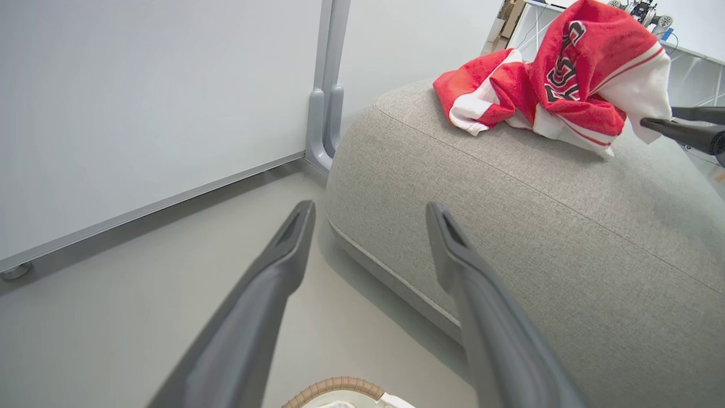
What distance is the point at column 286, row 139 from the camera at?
651 mm
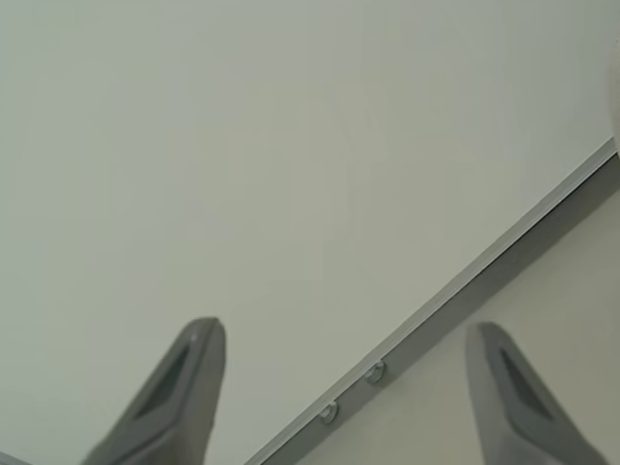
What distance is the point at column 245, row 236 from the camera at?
693 mm
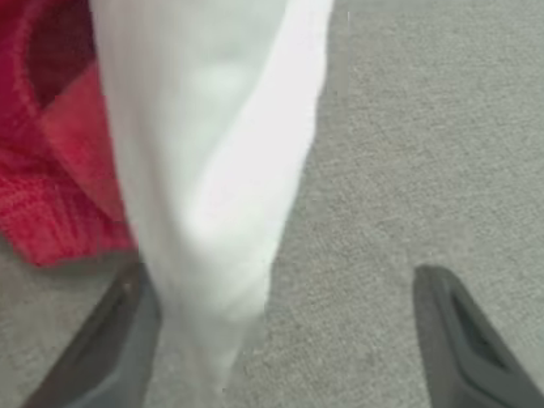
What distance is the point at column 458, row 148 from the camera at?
246 mm
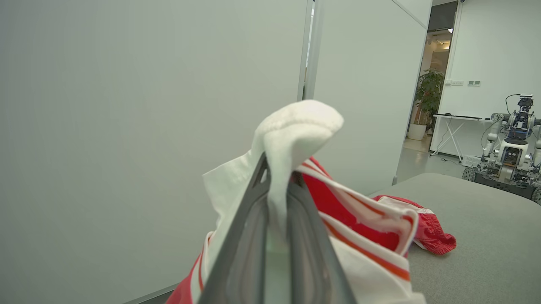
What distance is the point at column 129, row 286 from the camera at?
556 mm
